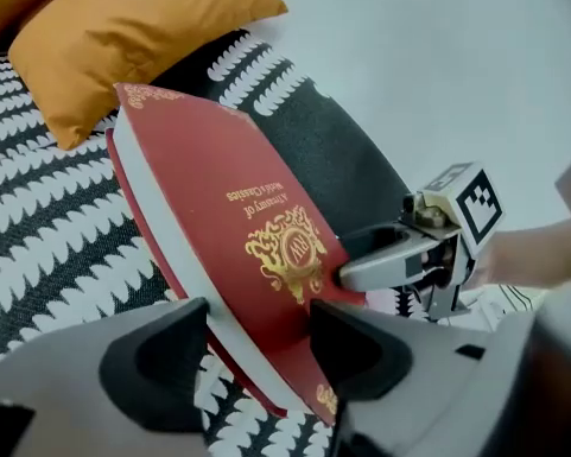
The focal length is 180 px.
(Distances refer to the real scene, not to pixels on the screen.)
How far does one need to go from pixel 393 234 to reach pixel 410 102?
432 millimetres

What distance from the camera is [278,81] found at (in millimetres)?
333

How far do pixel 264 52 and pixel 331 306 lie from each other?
0.49 meters

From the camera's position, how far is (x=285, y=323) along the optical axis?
89mm

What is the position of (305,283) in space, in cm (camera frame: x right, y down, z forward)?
(1.5, 4.1, 13.3)

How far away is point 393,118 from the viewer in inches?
16.21

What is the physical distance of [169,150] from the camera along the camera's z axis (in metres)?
0.09

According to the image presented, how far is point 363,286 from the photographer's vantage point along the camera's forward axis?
14.6 centimetres

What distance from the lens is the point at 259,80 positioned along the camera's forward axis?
328 millimetres

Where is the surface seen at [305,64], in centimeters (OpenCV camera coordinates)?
(5.9, -37.5, 32.6)

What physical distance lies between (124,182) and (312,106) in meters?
0.41

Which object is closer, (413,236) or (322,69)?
(413,236)

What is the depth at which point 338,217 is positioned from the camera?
1.587 ft

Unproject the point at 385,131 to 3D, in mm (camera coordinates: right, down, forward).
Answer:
(283, -263, 437)

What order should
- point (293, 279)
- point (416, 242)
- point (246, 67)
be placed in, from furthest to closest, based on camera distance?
point (246, 67)
point (416, 242)
point (293, 279)

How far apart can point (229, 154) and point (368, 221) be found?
0.45m

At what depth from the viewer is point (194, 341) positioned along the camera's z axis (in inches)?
2.60

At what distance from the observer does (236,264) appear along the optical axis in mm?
84

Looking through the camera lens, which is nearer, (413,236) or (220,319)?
(220,319)

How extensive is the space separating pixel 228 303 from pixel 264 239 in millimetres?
45

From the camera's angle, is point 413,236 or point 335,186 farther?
point 335,186

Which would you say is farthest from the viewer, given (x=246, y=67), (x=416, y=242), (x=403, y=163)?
(x=403, y=163)
